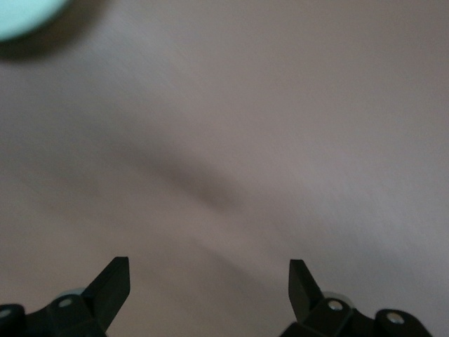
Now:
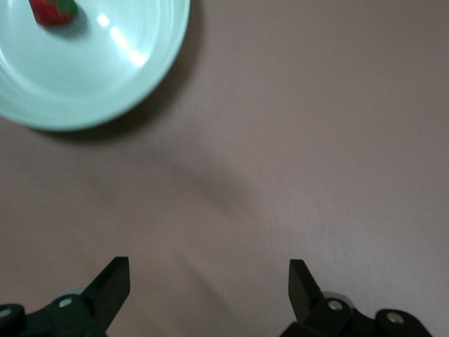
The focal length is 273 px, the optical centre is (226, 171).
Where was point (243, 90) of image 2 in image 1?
out of view
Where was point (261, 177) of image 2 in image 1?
[214, 61]
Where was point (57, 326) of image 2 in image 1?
on the gripper
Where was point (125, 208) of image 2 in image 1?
[91, 120]
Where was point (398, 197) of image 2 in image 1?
[353, 54]
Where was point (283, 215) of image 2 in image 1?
[243, 94]
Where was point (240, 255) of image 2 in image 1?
[211, 142]
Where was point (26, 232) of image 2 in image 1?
[3, 163]
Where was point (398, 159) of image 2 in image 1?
[347, 15]
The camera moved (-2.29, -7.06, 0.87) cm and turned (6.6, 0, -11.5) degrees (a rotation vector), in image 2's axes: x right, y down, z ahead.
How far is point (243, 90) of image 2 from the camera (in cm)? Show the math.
In image 1: out of view, so can't triangulate
Estimated depth ≈ 22.6 cm
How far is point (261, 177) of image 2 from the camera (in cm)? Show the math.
In image 1: (214, 61)
Lens distortion: small
Without the rotation = (214, 61) rotated by (-6.6, 0, 11.5) degrees = (233, 96)
Parallax in y = 96 - 177 = -81 px
Pixels from centre = 96 - 171 = -75 px
Depth = (focal length · move down - pixels from centre · move ahead) / parallax = (273 · (-7.06) - (-75) · 0.87) / (-81) = (-1927.38 - (-65.25)) / (-81) = -1862.13 / (-81) = 23.0 cm
